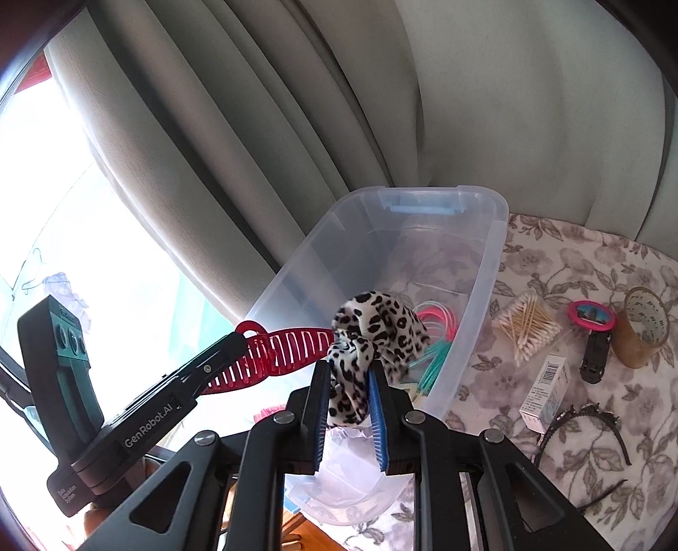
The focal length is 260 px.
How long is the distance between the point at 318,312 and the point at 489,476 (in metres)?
0.281

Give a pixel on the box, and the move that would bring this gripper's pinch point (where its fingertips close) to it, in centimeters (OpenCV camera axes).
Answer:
(487, 271), offset (9.8, -5.5, 3.0)

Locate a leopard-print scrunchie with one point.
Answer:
[373,331]

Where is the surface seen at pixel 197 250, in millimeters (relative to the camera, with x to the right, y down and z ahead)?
(-142, -47, 220)

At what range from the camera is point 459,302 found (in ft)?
1.083

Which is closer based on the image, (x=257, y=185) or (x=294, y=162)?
(x=257, y=185)

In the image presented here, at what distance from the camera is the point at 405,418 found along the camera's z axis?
7.7 centimetres

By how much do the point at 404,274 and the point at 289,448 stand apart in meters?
0.362

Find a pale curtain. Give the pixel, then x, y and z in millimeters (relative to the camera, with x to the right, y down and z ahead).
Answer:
[297, 106], at (-67, -277, 296)

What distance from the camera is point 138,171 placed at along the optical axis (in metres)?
0.151

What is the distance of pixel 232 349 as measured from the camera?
15.5 centimetres

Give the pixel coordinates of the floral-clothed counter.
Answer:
(585, 445)

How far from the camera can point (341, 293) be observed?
0.343 metres

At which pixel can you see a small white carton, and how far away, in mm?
(547, 392), 173 mm

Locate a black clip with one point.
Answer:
[596,354]

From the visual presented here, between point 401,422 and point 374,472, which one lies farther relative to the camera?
point 374,472

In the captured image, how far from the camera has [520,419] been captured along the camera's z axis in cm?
20.7

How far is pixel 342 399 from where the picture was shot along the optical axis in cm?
11.3

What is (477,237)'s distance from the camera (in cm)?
24.7

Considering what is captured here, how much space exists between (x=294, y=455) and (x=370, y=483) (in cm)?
24.2

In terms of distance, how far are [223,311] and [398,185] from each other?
0.363 metres

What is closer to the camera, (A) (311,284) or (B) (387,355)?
(B) (387,355)

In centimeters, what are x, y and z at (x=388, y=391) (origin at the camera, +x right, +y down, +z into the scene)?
(1.7, 3.5, 9.3)
